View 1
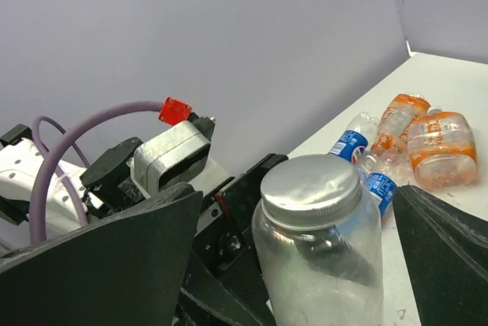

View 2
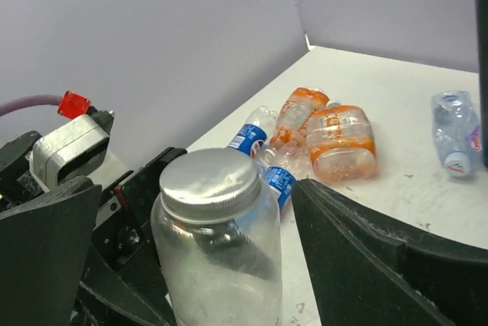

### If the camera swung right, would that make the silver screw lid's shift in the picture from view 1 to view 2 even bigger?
yes

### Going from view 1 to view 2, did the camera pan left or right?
right

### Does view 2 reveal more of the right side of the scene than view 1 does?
yes

